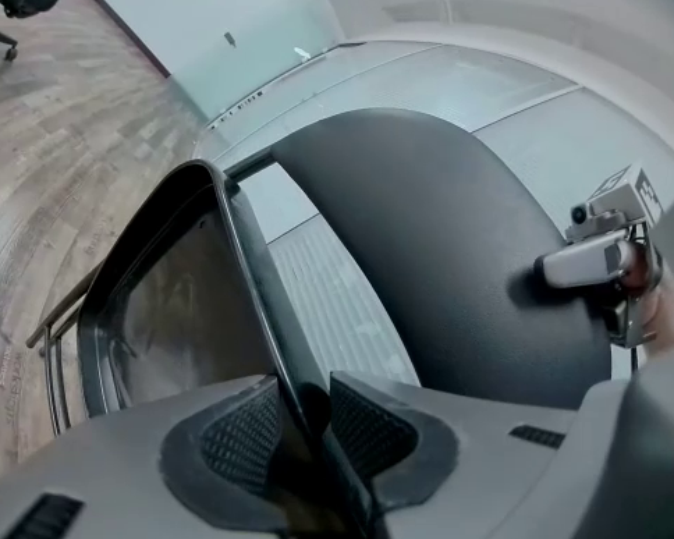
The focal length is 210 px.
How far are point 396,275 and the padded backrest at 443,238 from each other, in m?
About 0.04 m

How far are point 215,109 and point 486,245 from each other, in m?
About 3.65 m

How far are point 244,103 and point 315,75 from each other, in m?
About 1.57 m

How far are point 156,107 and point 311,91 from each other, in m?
About 1.52 m

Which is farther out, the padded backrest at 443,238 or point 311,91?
Point 311,91

